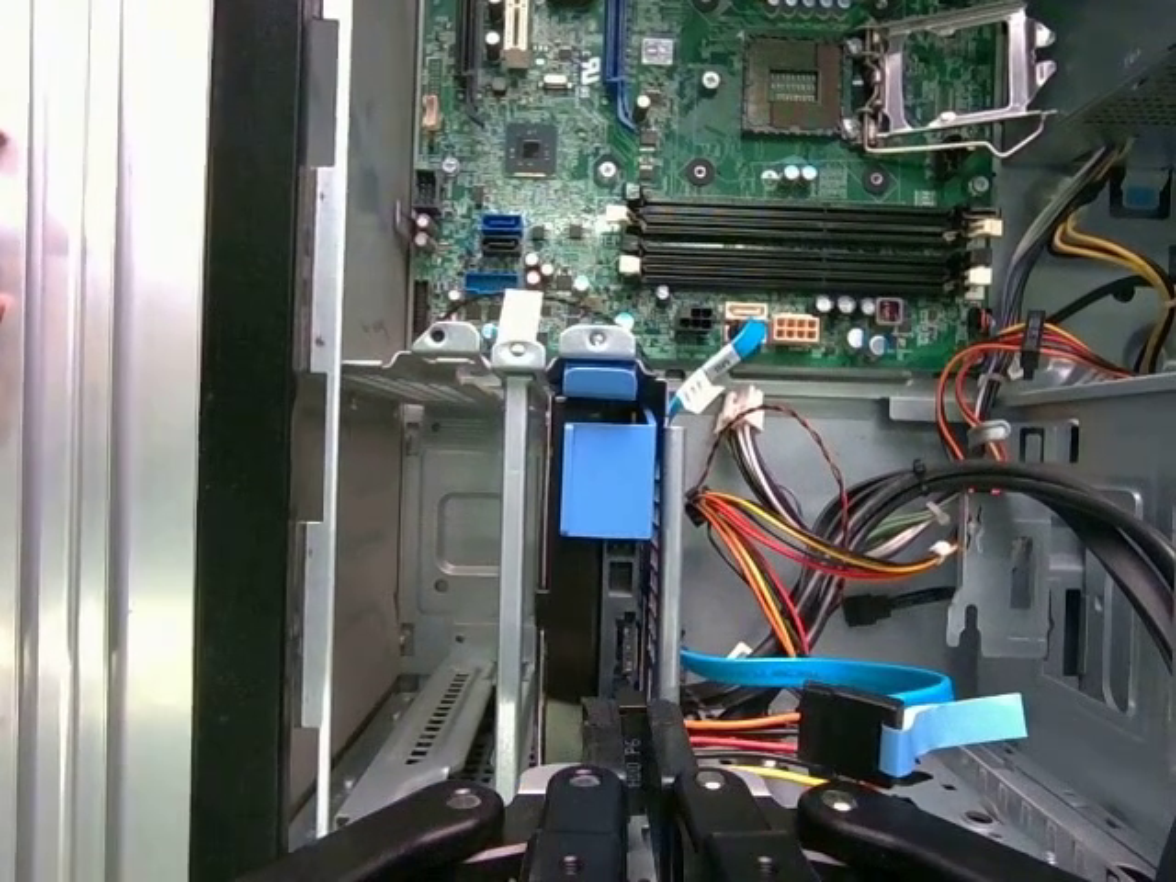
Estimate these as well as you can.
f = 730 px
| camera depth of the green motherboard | 12.1 inches |
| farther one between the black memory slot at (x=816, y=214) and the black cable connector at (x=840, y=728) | the black memory slot |
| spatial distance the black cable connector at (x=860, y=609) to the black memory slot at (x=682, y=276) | 6.5 inches |
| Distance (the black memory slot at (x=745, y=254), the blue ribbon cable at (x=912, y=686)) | 7.5 inches |
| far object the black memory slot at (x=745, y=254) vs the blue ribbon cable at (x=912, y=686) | the black memory slot |
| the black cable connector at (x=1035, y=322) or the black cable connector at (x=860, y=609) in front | the black cable connector at (x=1035, y=322) |
